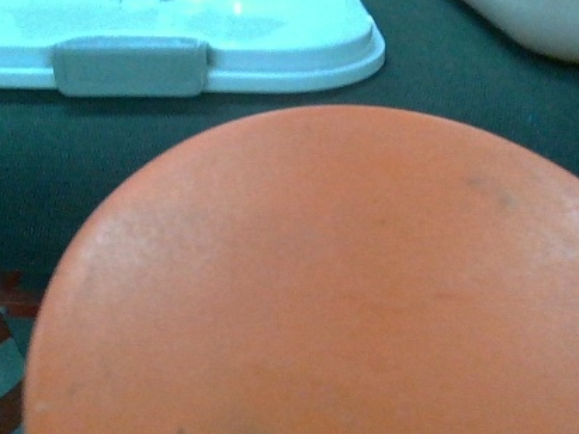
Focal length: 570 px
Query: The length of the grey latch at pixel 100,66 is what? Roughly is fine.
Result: End to end, the grey latch at pixel 100,66 spans about 7 cm.
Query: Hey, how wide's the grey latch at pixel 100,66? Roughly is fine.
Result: Side to side, the width of the grey latch at pixel 100,66 is about 3 cm.
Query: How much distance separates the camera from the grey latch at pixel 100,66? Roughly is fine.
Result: The grey latch at pixel 100,66 sits 25 cm from the camera.
